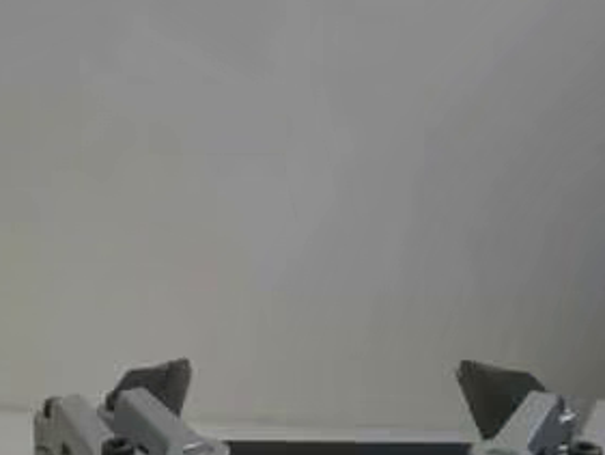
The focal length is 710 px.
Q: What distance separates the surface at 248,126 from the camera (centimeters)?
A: 70.5
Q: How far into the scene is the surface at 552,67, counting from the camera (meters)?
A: 0.747
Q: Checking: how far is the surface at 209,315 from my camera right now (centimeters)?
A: 70.7
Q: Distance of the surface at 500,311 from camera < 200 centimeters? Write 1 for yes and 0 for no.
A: 1
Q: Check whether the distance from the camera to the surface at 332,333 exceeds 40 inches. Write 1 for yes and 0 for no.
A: 0
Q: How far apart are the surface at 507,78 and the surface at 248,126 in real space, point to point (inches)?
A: 10.9
